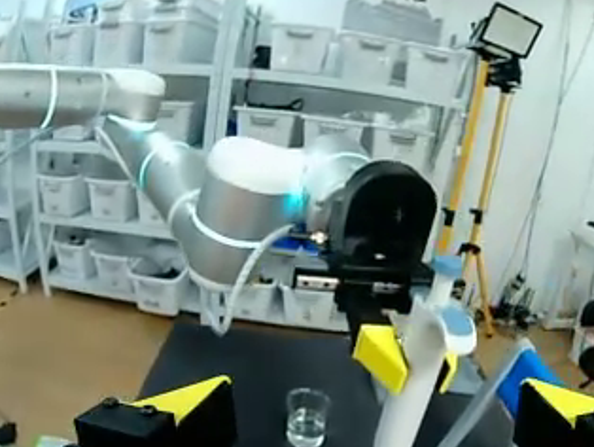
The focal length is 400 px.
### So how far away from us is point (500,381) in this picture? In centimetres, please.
41.4

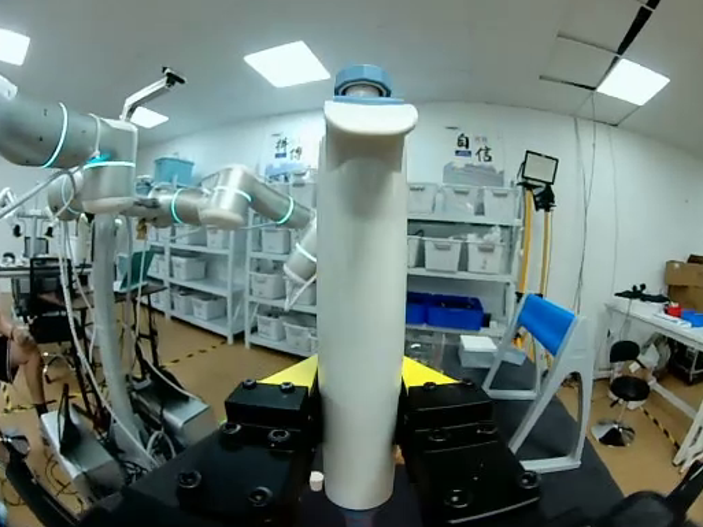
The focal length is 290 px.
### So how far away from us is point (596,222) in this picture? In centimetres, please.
206.1

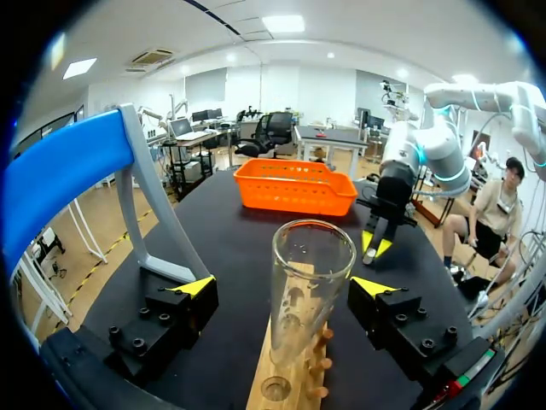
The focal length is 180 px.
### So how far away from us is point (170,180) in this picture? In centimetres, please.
236.4

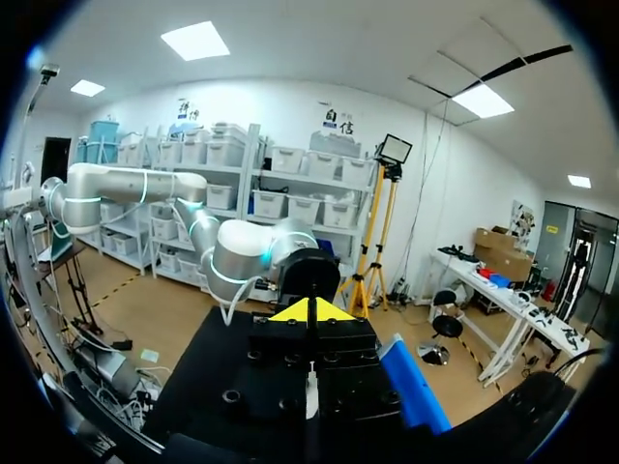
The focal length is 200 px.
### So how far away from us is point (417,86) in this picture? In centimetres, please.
165.8

